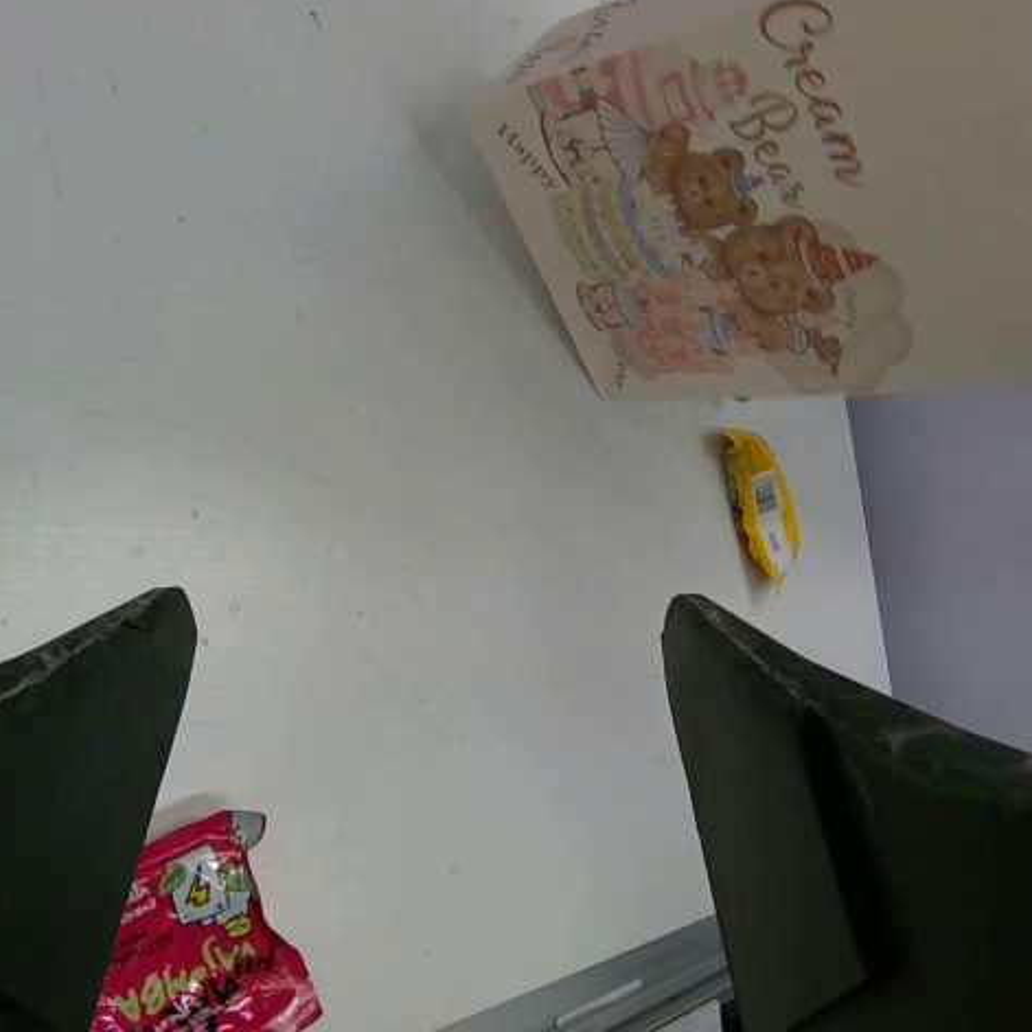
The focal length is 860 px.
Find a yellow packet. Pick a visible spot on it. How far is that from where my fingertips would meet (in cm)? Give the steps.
Where the fingertips would meet: at (422, 611), depth ≈ 14.9 cm
Yellow packet: at (761, 496), depth ≈ 64.6 cm
Forward = object depth − fingertip depth = 64.6 − 14.9 = 49.7 cm
Right of the fingertips ≈ 23.7 cm
Down from the fingertips ≈ -3.0 cm
Straight-line distance = √(forward² + right² + down²) = √(49.7² + 23.7² + (-3.0)²) = 55.1 cm
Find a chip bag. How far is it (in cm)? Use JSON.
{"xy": [200, 965], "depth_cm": 33.6}
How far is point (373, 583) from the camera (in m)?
0.432
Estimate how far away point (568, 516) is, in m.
0.537
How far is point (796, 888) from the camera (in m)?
0.091
